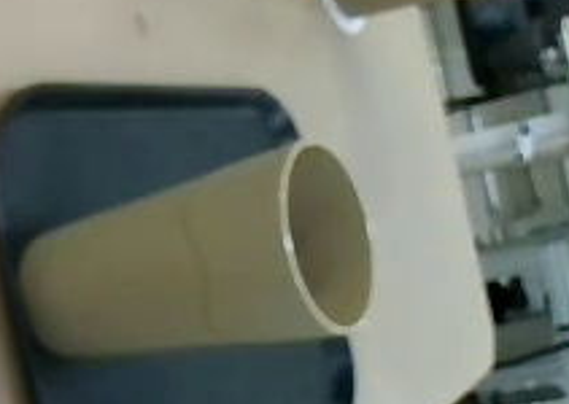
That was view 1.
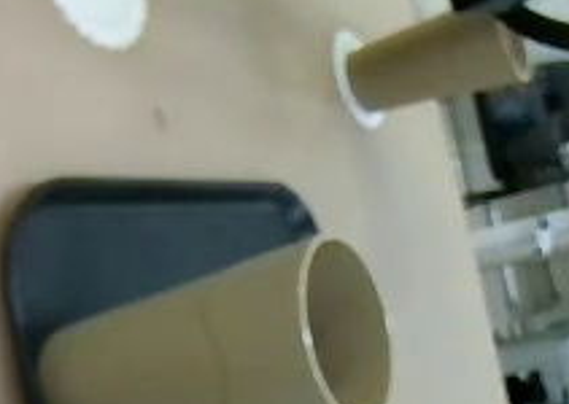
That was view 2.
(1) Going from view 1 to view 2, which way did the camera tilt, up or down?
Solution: up
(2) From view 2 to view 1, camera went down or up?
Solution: down
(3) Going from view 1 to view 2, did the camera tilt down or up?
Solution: up
